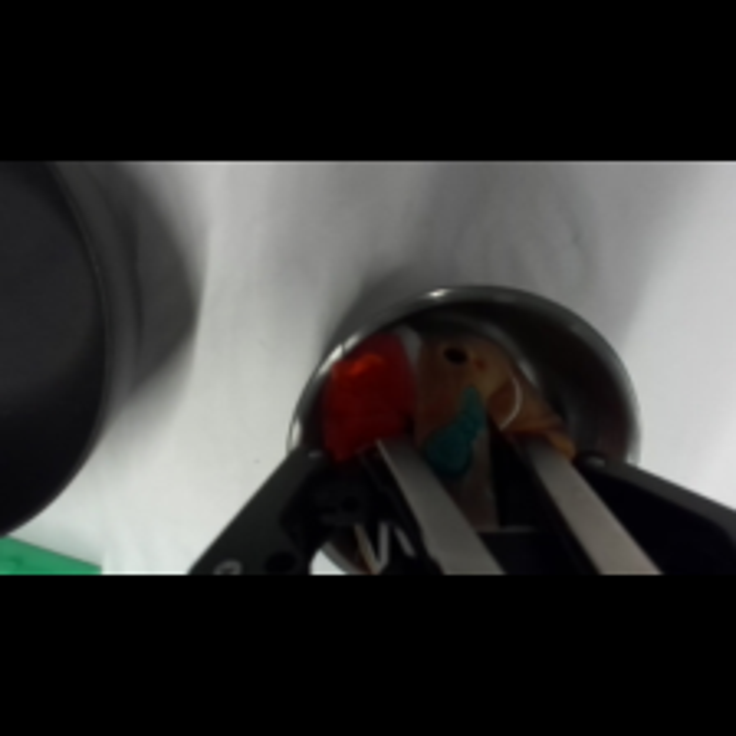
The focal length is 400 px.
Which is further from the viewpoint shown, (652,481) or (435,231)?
(435,231)

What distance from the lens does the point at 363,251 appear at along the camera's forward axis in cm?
16.5

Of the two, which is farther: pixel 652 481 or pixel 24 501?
pixel 24 501

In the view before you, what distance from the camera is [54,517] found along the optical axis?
0.641 feet

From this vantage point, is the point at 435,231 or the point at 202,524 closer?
the point at 435,231

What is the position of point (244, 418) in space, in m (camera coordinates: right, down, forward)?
(-0.058, 0.021, 0.184)

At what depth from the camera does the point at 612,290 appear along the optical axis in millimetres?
173

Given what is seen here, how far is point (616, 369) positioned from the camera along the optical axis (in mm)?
140

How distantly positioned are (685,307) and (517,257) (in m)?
0.08

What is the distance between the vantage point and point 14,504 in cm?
13.6

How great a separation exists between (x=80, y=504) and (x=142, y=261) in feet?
0.41

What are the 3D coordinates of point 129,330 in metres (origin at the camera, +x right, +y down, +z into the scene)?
(-0.077, -0.014, 0.127)

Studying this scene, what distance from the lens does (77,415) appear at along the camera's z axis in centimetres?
15.9

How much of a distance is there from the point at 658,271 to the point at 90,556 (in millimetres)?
302

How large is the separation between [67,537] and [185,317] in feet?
0.43

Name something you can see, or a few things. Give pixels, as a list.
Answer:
- metal bowl (599,369)
- tan potato (487,382)

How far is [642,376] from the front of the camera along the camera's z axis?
18.4 centimetres

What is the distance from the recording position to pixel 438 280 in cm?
16.9
